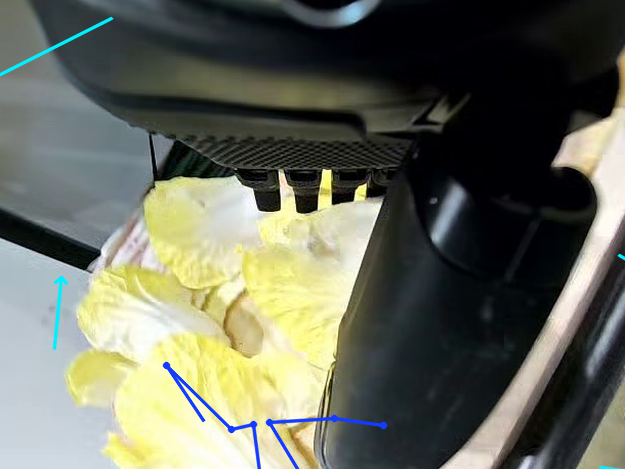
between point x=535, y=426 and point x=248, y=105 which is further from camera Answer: I think point x=535, y=426.
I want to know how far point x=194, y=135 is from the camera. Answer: Depth: 6.9 cm.
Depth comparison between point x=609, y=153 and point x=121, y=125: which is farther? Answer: My answer is point x=121, y=125.
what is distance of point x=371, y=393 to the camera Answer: Looks like 6.9 cm.
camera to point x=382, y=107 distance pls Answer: Close to 4.9 cm.
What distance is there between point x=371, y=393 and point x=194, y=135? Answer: My estimate is 6.9 cm.
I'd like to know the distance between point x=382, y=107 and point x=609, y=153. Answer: 14.0 cm
